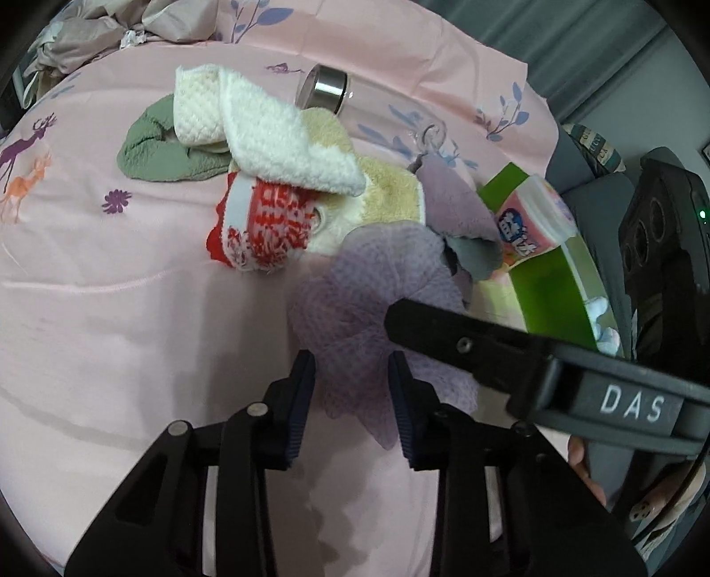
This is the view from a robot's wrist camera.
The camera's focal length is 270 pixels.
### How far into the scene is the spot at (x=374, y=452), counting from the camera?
around 0.131 m

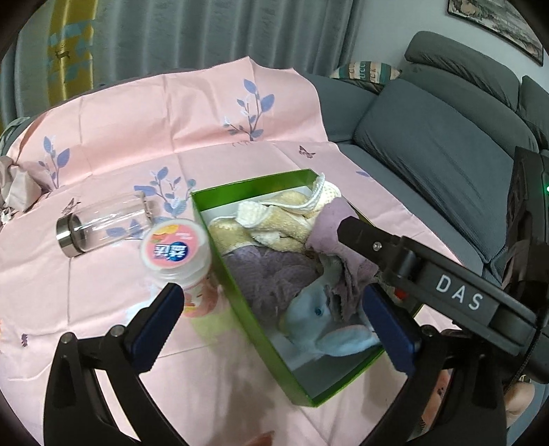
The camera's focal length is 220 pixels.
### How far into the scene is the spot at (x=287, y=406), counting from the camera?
around 0.159 m

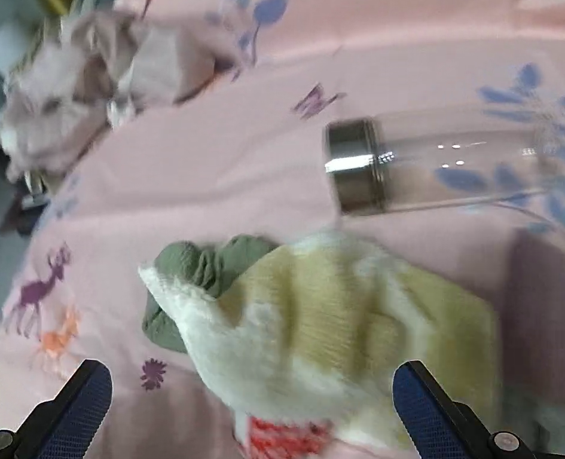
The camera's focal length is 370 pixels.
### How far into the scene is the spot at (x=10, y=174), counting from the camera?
around 0.473 m

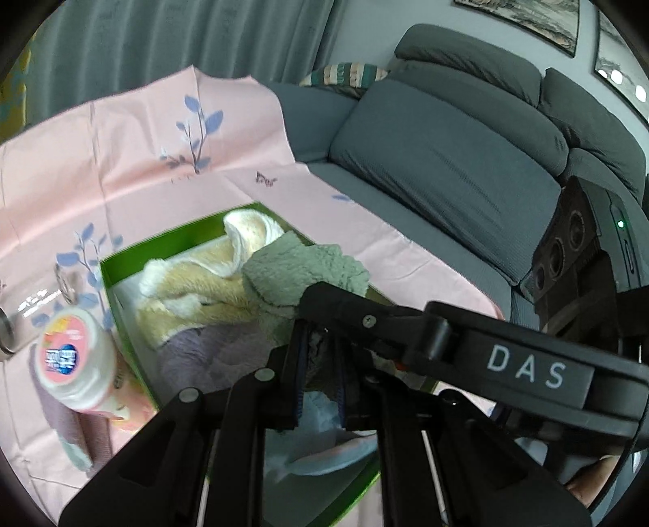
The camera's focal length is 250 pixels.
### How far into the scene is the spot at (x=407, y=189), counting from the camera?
around 0.600 m

